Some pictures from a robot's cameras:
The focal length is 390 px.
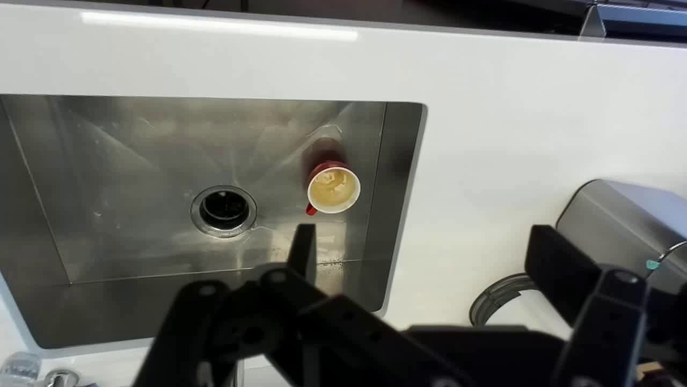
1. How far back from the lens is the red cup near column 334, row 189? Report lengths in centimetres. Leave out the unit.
71.6
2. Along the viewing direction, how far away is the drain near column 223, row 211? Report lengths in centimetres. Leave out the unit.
72.8
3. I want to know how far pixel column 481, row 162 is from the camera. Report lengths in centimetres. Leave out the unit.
58.0
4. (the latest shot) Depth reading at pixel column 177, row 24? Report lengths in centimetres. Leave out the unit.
39.9
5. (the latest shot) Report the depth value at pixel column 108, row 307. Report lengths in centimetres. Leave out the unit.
69.6
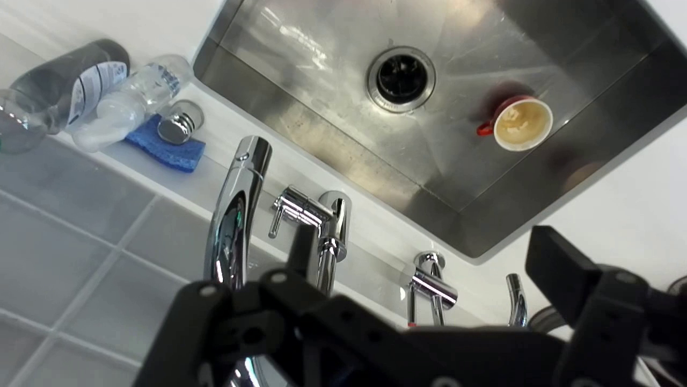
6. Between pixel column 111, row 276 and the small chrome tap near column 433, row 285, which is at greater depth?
small chrome tap near column 433, row 285
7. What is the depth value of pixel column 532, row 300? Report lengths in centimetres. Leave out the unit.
73.5
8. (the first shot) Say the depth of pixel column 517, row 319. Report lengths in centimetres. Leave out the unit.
68.9
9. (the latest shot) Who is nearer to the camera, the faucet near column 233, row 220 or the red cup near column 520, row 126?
faucet
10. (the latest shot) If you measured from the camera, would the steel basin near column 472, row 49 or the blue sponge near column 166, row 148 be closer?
blue sponge
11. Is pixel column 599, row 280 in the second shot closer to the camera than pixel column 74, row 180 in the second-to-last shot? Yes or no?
Yes.
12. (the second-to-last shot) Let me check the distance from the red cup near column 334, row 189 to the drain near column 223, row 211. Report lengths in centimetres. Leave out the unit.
21.0
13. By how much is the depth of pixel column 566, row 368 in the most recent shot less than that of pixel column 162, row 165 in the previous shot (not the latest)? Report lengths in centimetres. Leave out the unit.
58.0
